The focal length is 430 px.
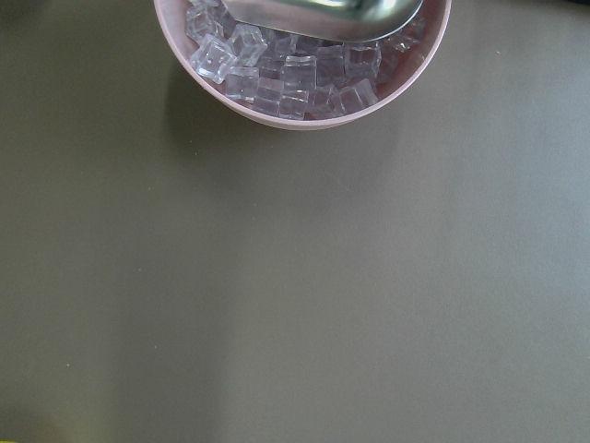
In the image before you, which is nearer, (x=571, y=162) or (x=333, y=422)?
(x=333, y=422)

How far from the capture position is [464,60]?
0.39 metres

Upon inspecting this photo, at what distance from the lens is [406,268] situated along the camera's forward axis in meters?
0.37

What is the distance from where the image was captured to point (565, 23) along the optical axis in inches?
15.54

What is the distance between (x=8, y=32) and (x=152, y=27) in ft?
0.40

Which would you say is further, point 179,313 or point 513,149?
point 513,149

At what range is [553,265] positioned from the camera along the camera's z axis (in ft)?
1.24

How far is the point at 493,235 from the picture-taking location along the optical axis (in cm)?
37.5

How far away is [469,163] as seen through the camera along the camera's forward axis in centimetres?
37.9

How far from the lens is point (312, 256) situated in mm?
366

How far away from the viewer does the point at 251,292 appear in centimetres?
36.1

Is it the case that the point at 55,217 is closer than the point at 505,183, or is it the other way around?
the point at 55,217

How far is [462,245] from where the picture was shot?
1.225 ft

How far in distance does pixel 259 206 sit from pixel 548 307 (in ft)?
0.88

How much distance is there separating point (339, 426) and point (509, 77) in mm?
343

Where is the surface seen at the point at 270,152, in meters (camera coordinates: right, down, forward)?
(-0.022, -0.059, 0.371)

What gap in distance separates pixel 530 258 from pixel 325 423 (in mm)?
228

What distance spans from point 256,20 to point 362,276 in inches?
8.61

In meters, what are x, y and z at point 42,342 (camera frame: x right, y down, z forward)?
(-0.207, 0.100, 0.348)

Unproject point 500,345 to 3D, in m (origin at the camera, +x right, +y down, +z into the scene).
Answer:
(0.176, 0.109, 0.368)

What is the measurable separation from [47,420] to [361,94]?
0.36 m
